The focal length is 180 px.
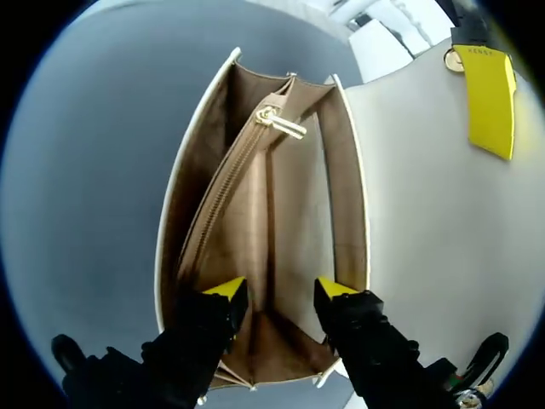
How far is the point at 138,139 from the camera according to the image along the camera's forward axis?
12.8 centimetres

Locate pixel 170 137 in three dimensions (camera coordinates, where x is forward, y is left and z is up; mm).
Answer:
(146, 111, 74)

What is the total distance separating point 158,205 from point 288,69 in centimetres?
26.8

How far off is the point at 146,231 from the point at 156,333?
10.9 centimetres

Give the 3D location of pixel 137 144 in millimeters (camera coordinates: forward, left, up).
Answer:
(128, 142, 66)

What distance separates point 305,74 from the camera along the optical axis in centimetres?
24.0

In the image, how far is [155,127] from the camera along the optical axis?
13.7cm

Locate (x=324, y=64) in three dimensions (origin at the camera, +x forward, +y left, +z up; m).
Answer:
(0.271, -0.089, 0.301)

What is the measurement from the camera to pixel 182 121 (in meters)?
0.151

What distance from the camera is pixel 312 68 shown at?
0.251m

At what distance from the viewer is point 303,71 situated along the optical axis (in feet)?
0.785

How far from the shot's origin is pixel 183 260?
3.03 inches

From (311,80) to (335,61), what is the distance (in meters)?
0.146

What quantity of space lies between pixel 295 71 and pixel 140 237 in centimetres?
31.2

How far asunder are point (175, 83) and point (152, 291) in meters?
0.228

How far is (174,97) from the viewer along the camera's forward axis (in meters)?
0.145

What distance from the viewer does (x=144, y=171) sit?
132 millimetres

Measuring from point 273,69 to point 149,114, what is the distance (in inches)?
7.36
